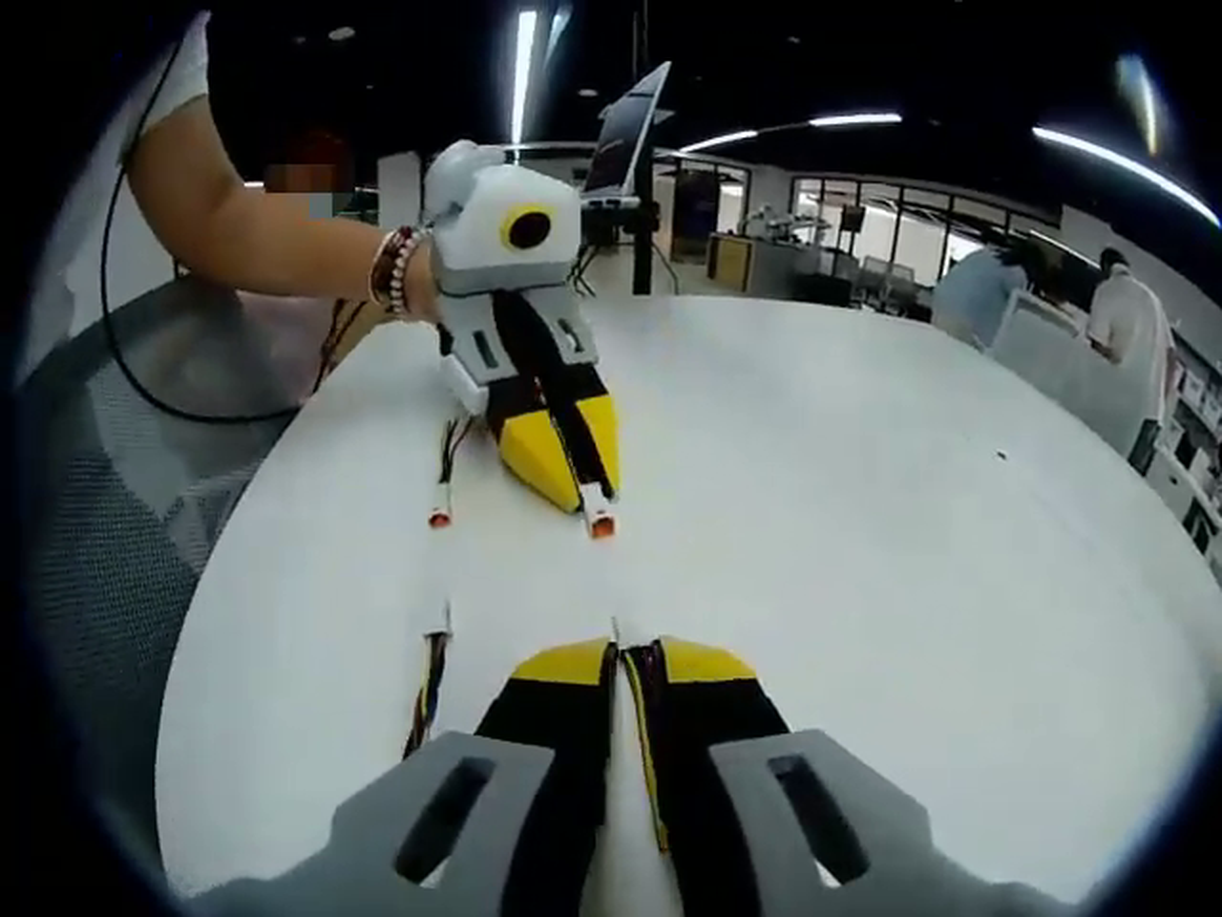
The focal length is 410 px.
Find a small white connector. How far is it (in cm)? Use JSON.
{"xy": [600, 524], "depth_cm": 18.1}
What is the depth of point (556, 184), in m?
0.17
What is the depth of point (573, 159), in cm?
484.3
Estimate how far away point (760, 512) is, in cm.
19.0
